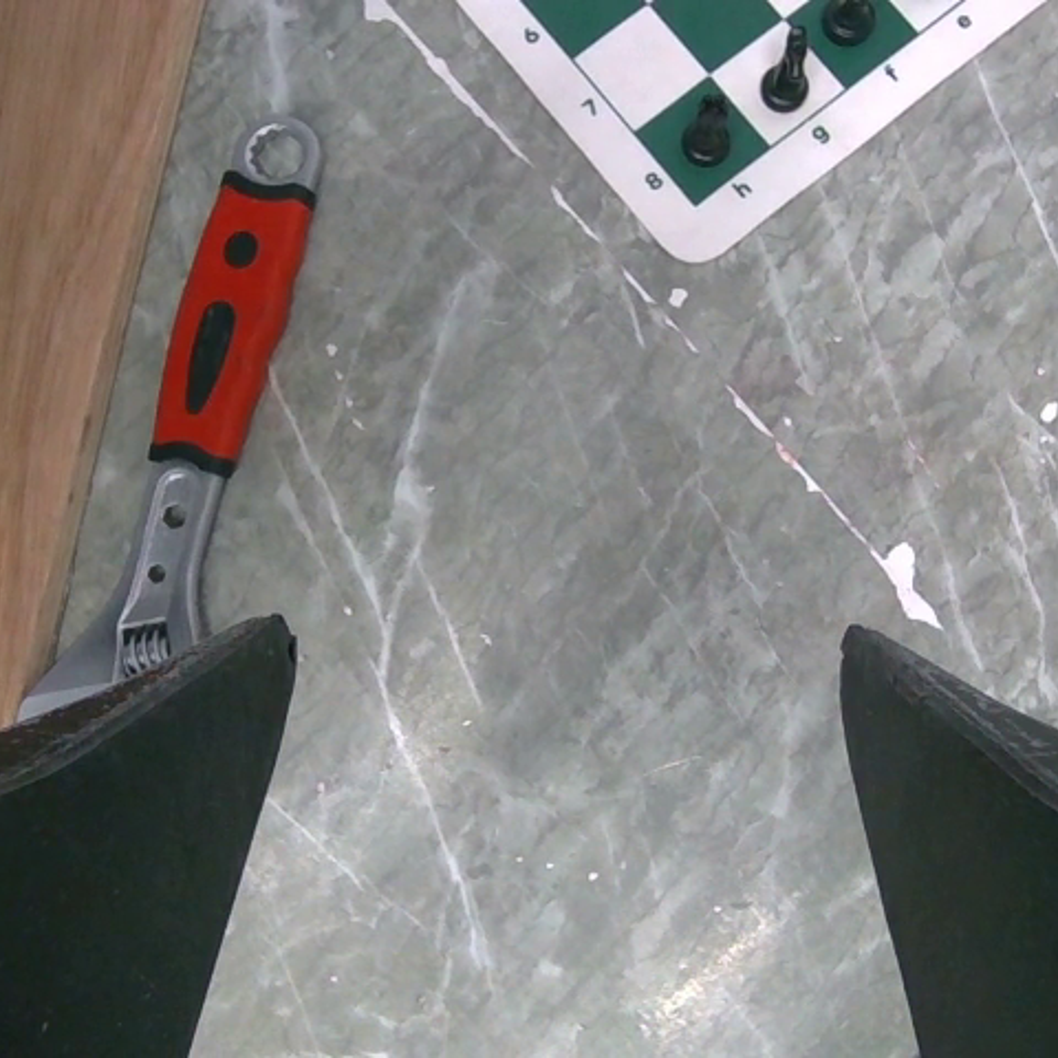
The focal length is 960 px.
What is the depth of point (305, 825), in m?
0.330
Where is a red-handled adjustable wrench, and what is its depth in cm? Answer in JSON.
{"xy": [250, 254], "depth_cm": 33.7}
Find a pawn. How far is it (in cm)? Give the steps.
Pixel: (704, 137)
Edges: (706, 95), (706, 166)
Apparent size = 166 - 95 = 71 px
Real size ~ 2.7 cm
Depth = focal length * real size / apparent size = 960 * 2.7 / 71 = 36.5 cm
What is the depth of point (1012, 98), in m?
0.360
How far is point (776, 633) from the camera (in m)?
0.339
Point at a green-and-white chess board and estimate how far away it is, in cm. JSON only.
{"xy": [620, 60], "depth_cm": 35.9}
